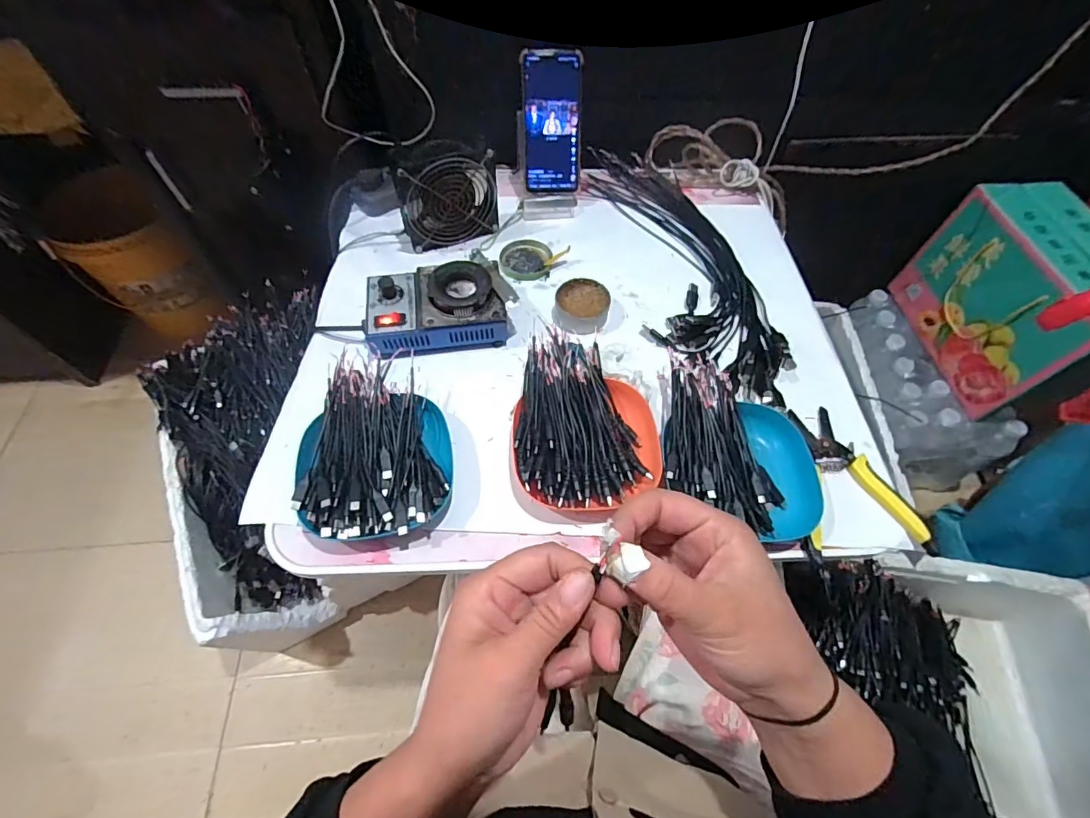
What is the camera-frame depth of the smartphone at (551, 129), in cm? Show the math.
Edge pixels: (550, 48), (550, 194)
Real size across the view ≈ 19.3 cm
Apparent size = 194 − 48 = 146 px
Focal length ≈ 480 px
Distance = focal length × real size / apparent size = 480 × 19.3 / 146 = 63.5 cm
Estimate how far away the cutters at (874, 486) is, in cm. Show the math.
Edge pixels: (806, 549), (936, 550)
Real size across the view ≈ 12.6 cm
Apparent size = √((936 − 806)² + (550 − 549)²) = 130 px
Distance = focal length × real size / apparent size = 480 × 12.6 / 130 = 46.5 cm
